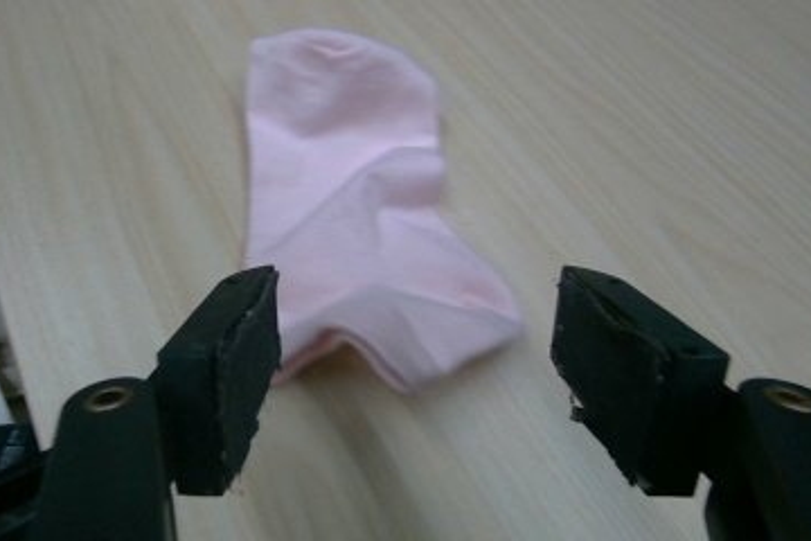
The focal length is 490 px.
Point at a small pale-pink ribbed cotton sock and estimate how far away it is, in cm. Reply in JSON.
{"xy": [390, 289], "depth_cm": 17.5}
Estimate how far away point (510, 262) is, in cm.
19.3
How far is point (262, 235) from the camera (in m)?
0.18
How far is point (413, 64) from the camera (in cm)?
23.6
